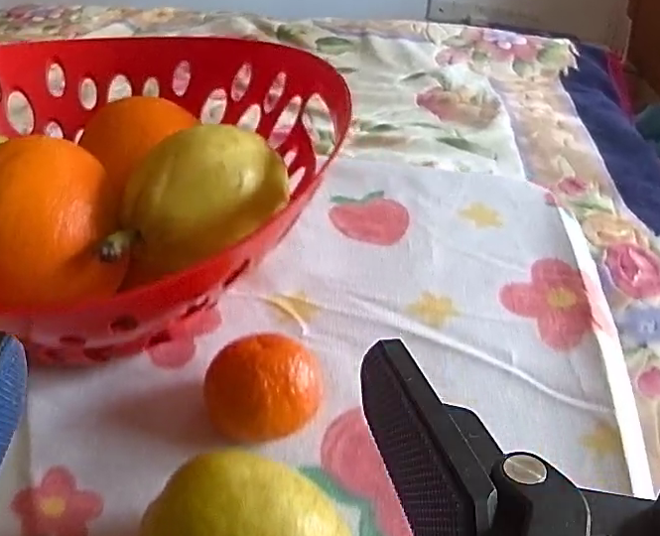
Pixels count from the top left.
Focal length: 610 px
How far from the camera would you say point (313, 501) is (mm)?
174
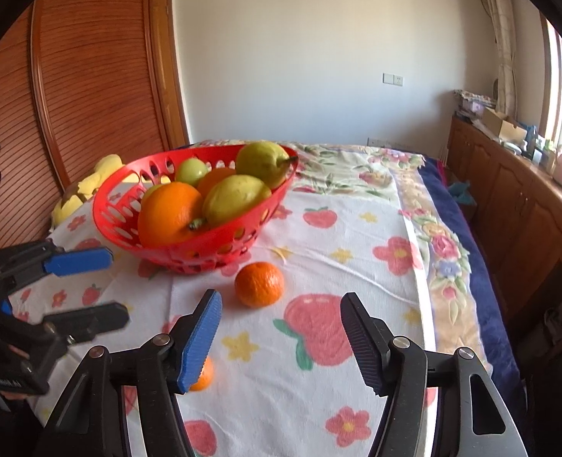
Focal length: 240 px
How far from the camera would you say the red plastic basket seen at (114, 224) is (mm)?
223
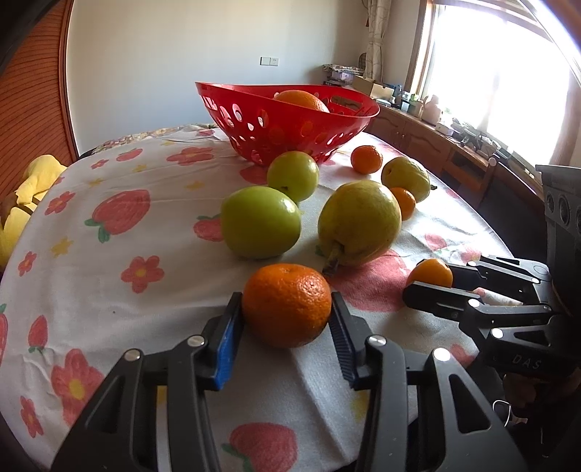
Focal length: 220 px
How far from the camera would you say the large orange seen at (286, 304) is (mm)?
91
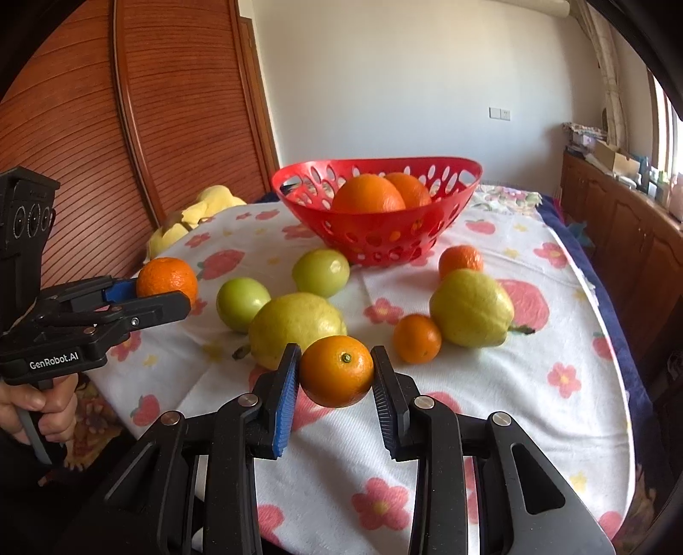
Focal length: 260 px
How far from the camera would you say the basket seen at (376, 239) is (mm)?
236
